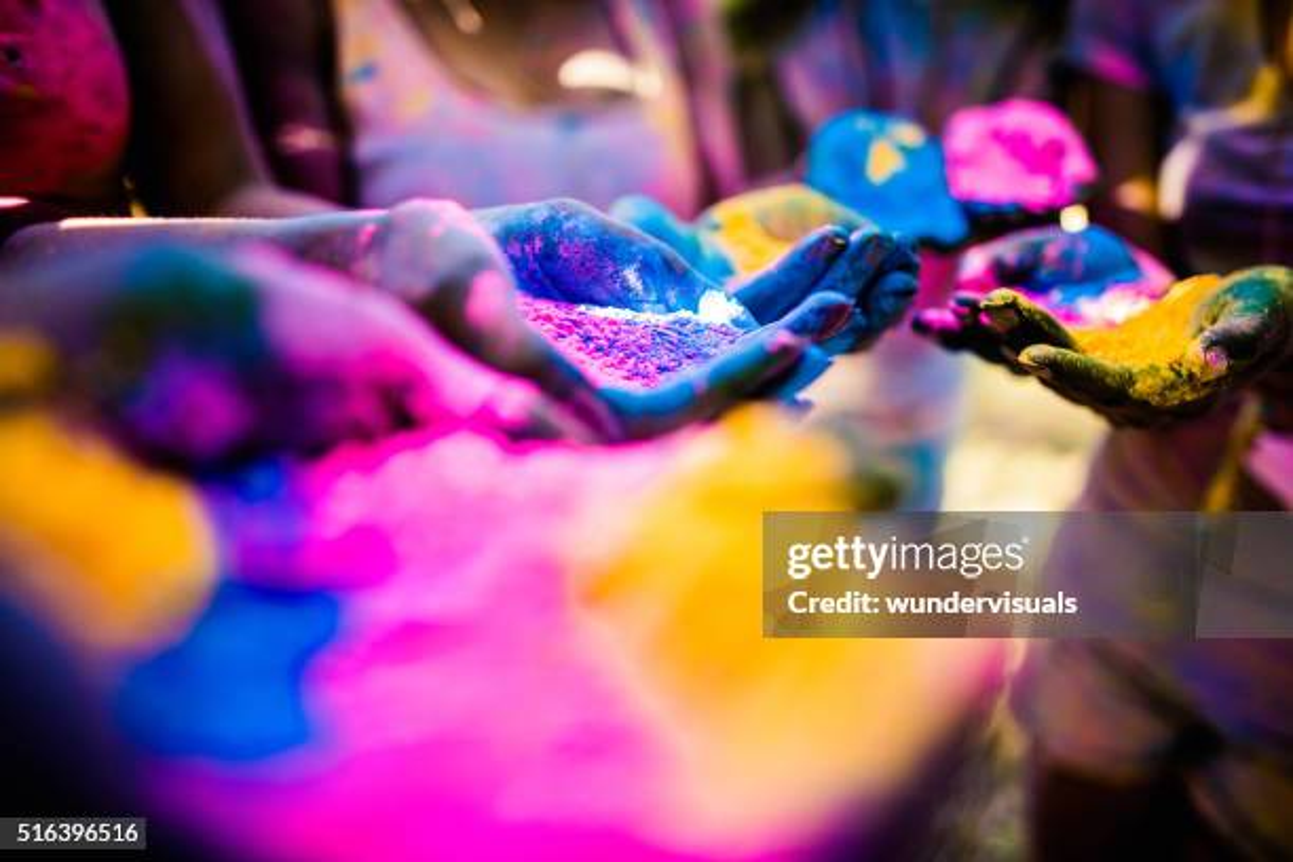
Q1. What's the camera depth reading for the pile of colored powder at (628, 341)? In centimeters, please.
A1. 40.9

